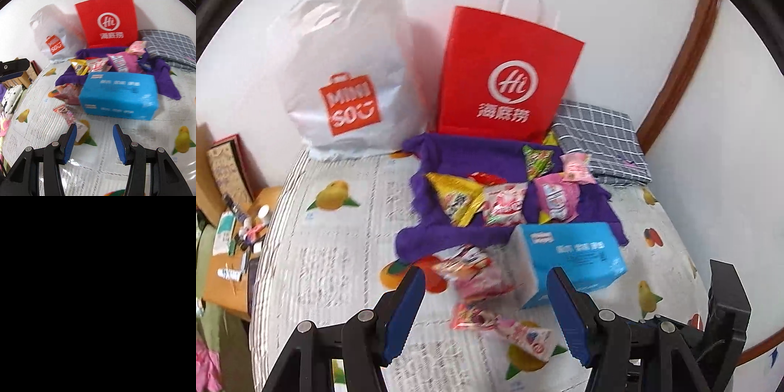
nearer the camera, the white plastic bag near (53, 41) or the red packet near (66, 93) = the red packet
the blue box near (120, 96) vs the pink packet near (69, 113) farther = the pink packet
sensor-to-point at (67, 48) distance = 14.9 inches
